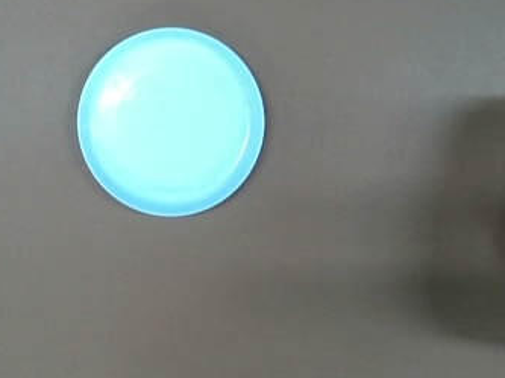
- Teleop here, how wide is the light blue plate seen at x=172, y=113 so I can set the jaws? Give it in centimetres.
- Roughly 18.5 cm
